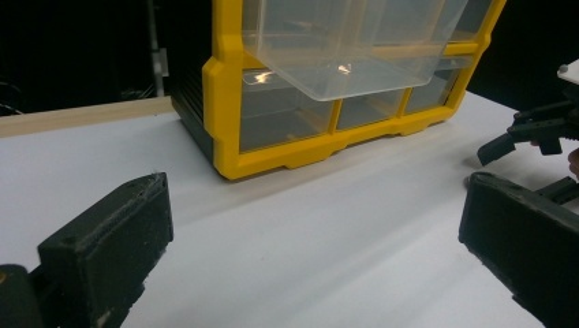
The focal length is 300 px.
[INFO] 3D dist the spot at pixel x=190, y=227 to the spot at pixel x=265, y=181: 3.4 inches
[INFO] the spot at pixel x=512, y=155 range from camera: 15.8 inches
[INFO] camera depth of the spot at pixel x=265, y=181: 11.5 inches
[INFO] d(the spot at pixel x=22, y=172, the spot at pixel x=271, y=131): 8.8 inches
[INFO] camera range gap the spot at pixel x=287, y=141 over the spot at pixel x=190, y=227: 2.8 inches
[INFO] farther one between the spot at pixel x=441, y=81 and the spot at pixel x=271, y=131: The spot at pixel x=441, y=81
